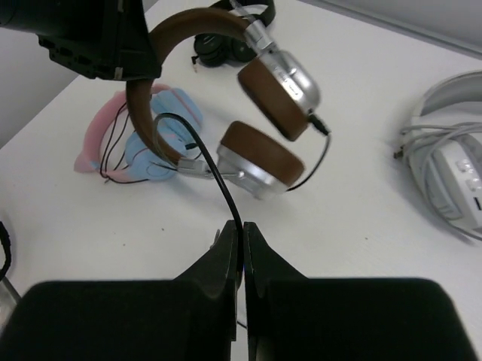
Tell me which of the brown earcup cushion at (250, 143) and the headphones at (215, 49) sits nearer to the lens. brown earcup cushion
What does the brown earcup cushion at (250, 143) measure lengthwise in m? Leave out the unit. 0.070
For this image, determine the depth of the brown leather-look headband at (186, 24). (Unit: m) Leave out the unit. 0.269
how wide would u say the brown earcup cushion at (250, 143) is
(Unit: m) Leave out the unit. 0.024
